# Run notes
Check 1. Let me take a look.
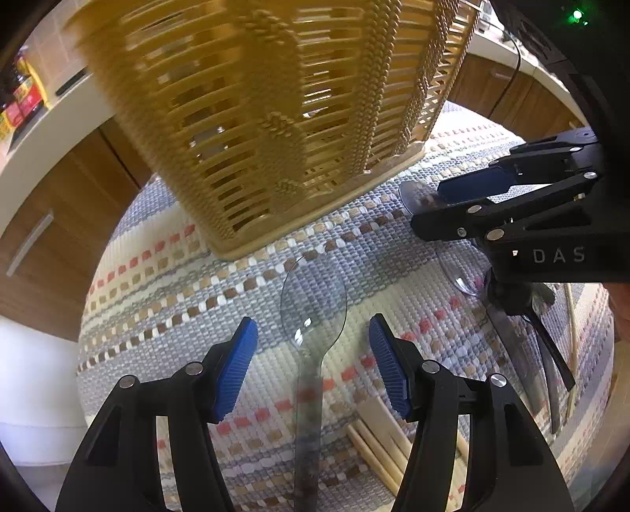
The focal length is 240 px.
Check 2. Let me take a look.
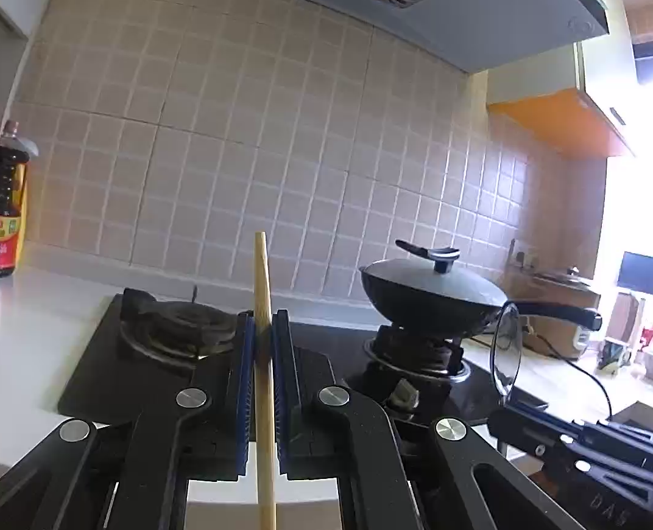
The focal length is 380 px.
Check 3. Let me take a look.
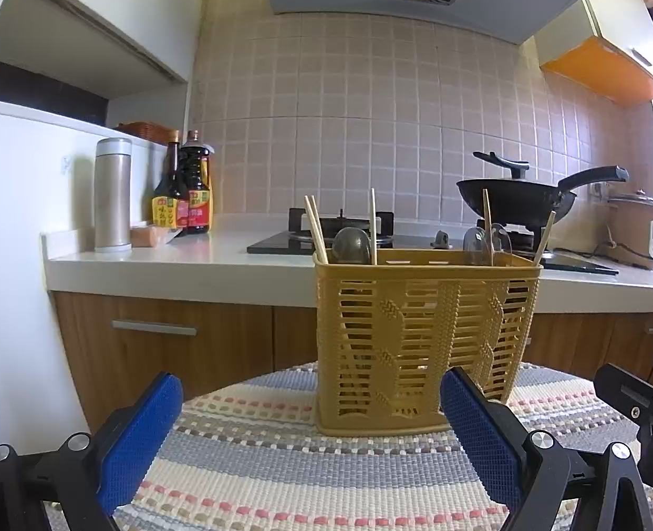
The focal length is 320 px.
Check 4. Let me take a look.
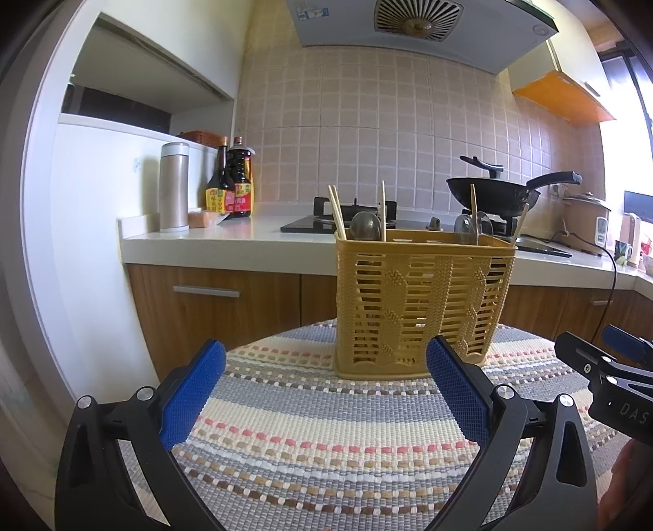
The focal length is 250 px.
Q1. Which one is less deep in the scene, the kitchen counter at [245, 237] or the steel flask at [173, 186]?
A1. The kitchen counter

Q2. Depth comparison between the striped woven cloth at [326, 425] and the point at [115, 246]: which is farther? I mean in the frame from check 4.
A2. The point at [115, 246]

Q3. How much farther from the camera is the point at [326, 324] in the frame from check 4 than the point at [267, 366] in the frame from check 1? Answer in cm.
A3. 24 cm

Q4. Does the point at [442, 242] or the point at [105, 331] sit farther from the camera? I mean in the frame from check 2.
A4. The point at [442, 242]

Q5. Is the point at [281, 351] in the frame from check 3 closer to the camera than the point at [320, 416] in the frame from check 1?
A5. No

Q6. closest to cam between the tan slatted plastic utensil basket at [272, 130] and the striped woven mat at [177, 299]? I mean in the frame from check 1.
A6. The tan slatted plastic utensil basket

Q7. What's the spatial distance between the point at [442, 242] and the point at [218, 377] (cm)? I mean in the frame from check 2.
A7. 101 cm

